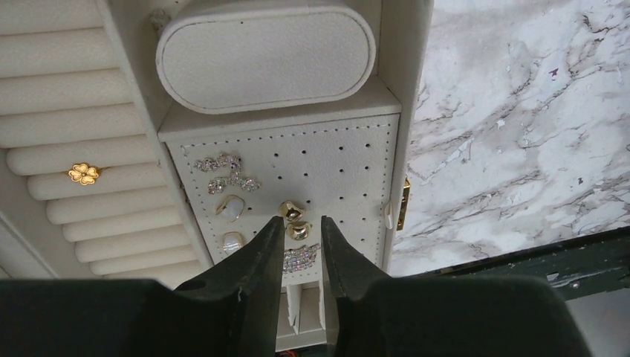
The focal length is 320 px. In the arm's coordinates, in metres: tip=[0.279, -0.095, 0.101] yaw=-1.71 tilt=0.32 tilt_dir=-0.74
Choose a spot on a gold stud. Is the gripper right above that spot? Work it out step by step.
Gold stud: at (292, 212)
Where the gripper would land: (299, 208)
Error right in the picture ≈ -0.003 m
Error up in the picture ≈ 0.000 m
Picture right, in the arm's axes = (cos(yaw), sin(yaw)) = (cos(-1.71), sin(-1.71)) = (-0.139, -0.990)
Picture up, in the arm's axes = (-sin(yaw), cos(yaw)) = (0.990, -0.139)
Move = error right * picture right + error up * picture up = -0.003 * (-0.139, -0.990) + 0.000 * (0.990, -0.139) = (0.000, 0.003) m
Target = tip + move = (0.279, -0.095) + (0.000, 0.003) = (0.279, -0.092) m
Length of the move = sqrt(0.000^2 + 0.003^2) = 0.003 m
Lined up (within 0.02 m)? 0.003 < 0.02, so yes
